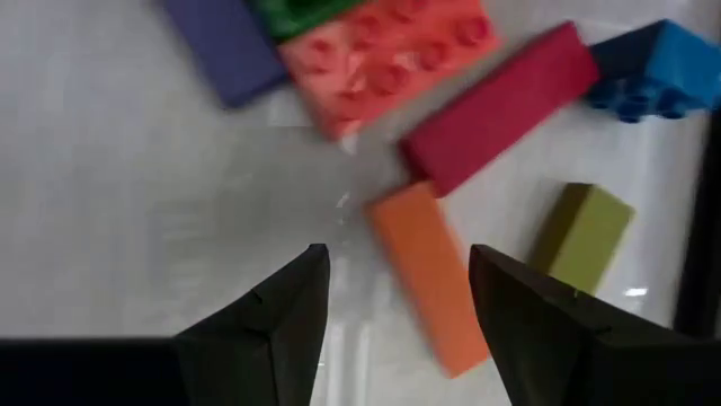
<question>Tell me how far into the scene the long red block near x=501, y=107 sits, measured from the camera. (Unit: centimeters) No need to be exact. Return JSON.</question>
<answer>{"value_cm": 13}</answer>
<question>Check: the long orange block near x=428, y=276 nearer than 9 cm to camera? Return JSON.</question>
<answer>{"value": false}</answer>
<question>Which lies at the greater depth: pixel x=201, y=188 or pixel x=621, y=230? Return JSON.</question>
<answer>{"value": "pixel x=621, y=230"}</answer>
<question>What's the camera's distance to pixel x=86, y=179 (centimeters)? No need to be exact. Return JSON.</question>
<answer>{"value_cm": 12}</answer>
